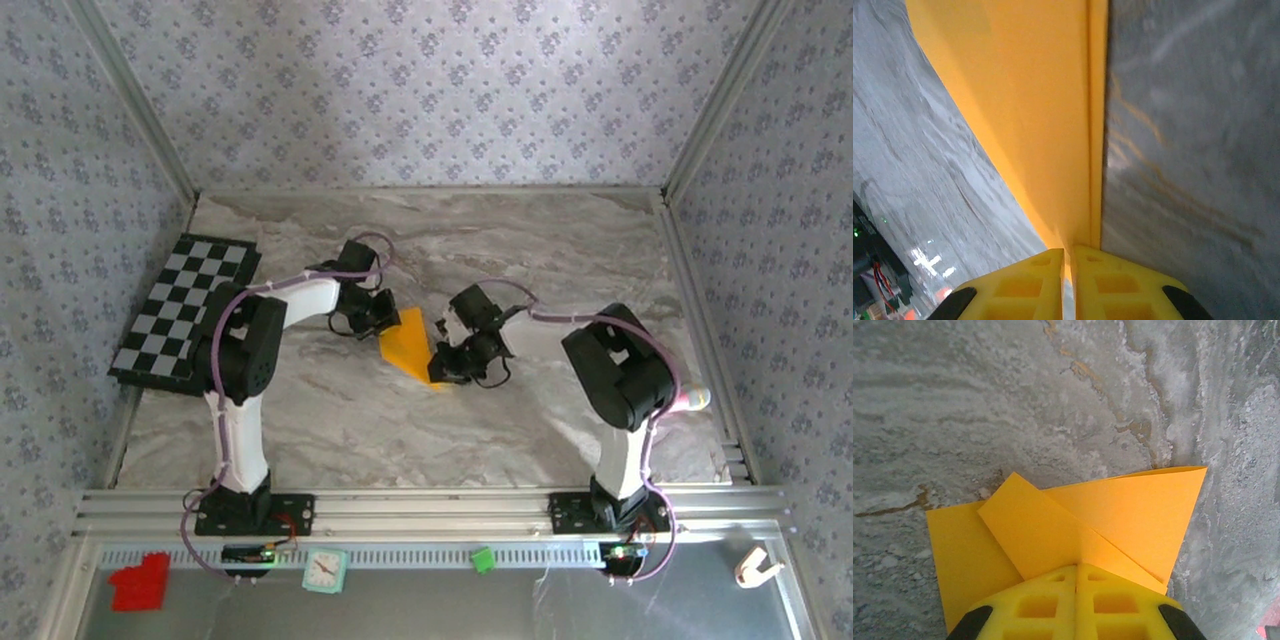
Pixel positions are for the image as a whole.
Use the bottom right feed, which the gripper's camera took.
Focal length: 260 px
To center the paper @ column 1119, row 513 on the tool axis, the gripper moves 1.6 centimetres to the right and 2.3 centimetres up.
The along-axis distance from the fingertips to the paper @ column 1119, row 513 works out to 0.8 centimetres.
